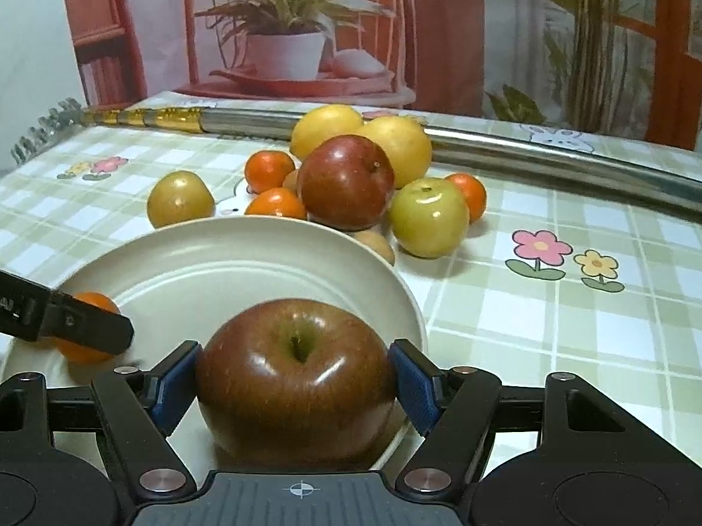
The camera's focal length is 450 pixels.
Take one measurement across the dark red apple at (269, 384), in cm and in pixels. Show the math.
Actual size ≈ 5.7 cm
Endpoints: (196, 384), (395, 384)
Size in the image = 395 - 196 = 199 px
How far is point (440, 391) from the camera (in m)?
0.098
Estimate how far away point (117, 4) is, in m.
0.765
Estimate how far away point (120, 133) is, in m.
0.535
